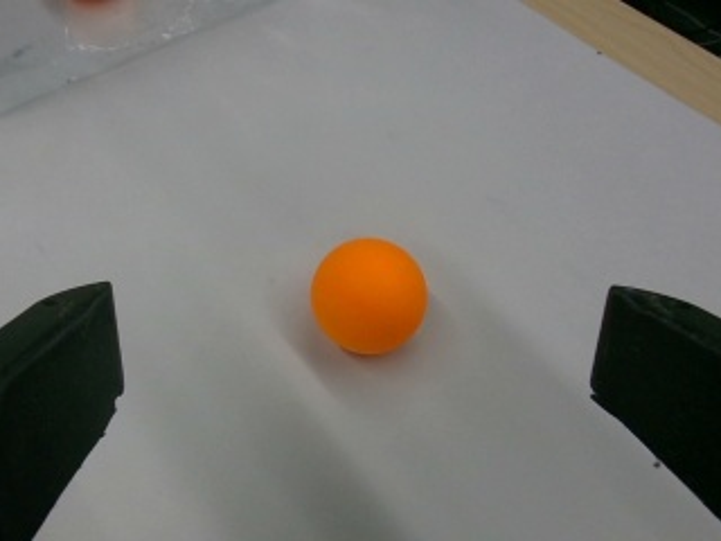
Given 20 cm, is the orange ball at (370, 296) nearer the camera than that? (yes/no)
yes
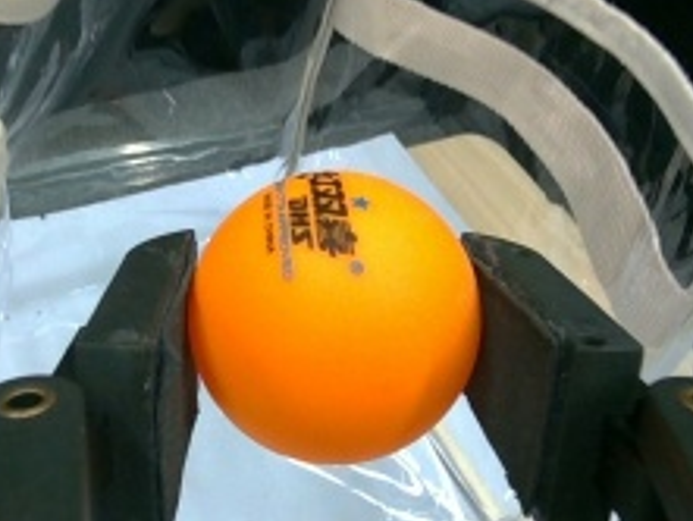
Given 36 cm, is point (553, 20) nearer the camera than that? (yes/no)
yes
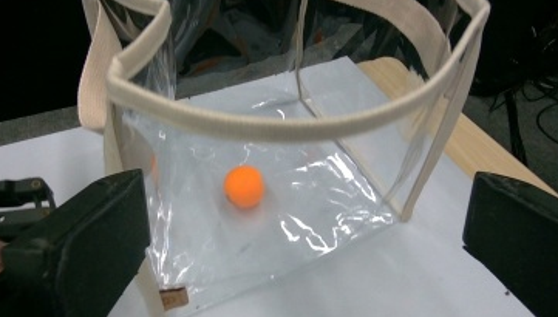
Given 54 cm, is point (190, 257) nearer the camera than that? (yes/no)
yes
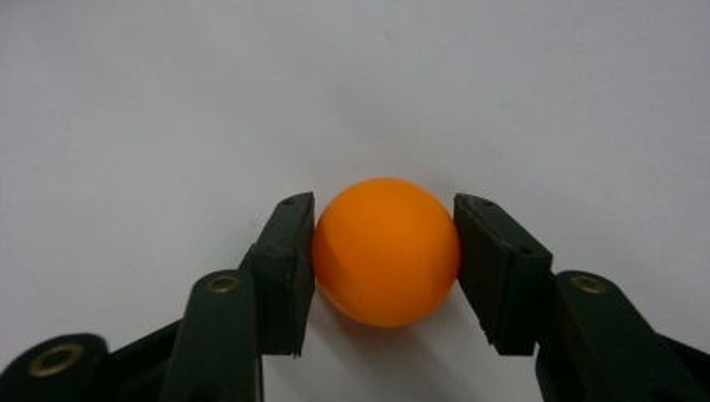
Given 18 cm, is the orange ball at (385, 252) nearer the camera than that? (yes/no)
yes
